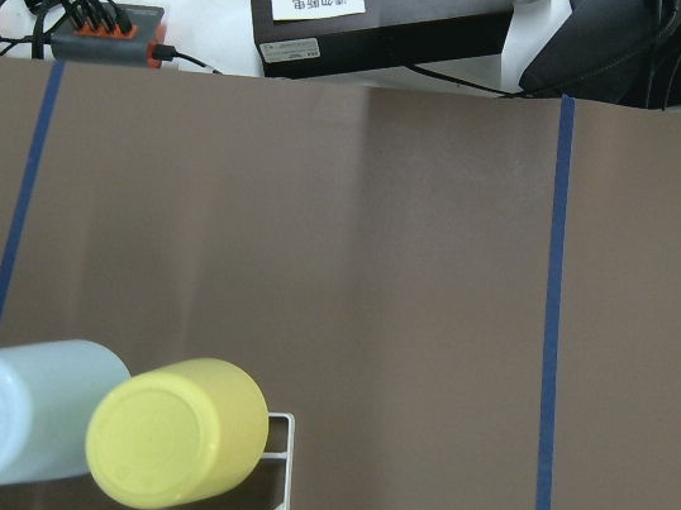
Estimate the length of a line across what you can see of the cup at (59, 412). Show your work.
Physical size ~ 6.6 cm
Edges: (59, 342), (59, 477)
Apparent size = 477 - 342 = 135 px
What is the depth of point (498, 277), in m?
0.422
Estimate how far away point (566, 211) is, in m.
0.430
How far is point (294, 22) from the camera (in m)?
0.506
